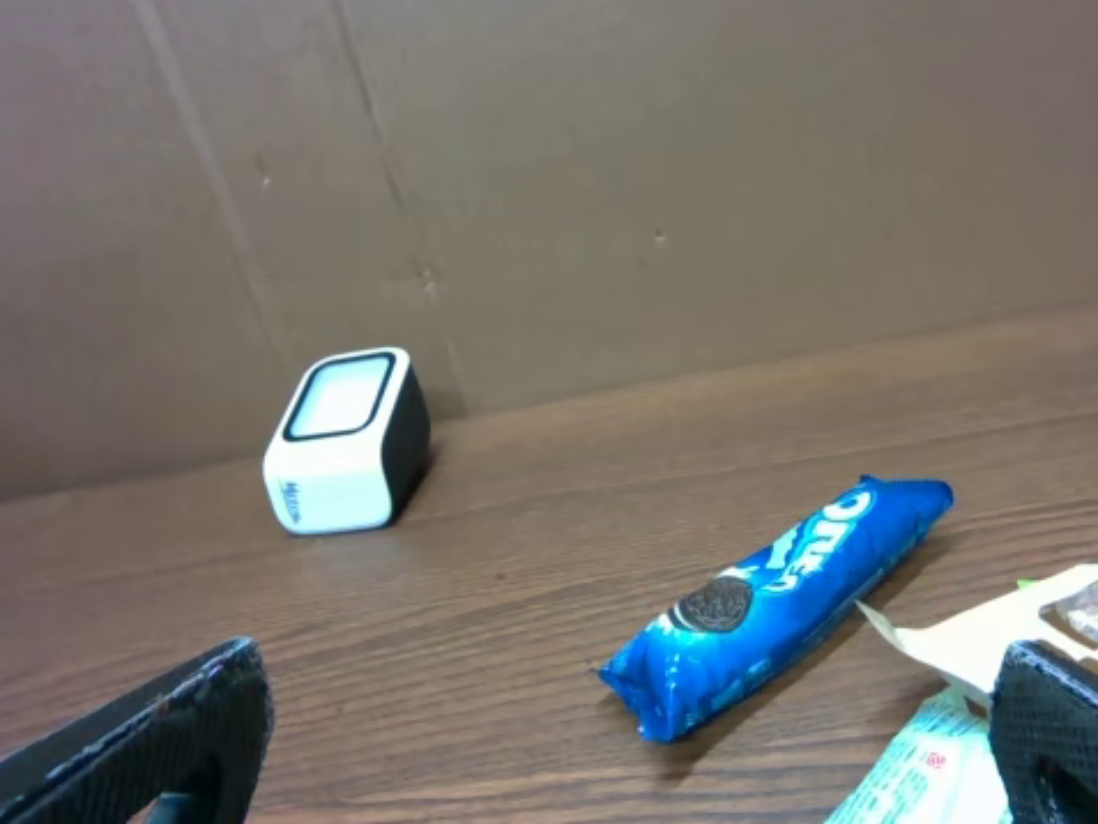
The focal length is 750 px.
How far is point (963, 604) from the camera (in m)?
0.340
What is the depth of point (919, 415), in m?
0.498
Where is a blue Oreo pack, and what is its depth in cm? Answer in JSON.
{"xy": [783, 599], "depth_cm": 31.9}
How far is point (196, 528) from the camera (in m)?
0.570
